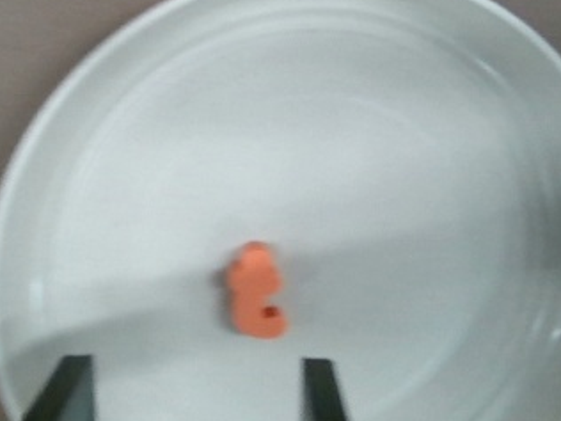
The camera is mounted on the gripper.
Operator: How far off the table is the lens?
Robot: 214 mm.
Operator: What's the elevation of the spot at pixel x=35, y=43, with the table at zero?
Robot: 0 mm.
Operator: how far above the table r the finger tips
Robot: 65 mm.
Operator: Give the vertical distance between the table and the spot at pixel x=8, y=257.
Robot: 23 mm.
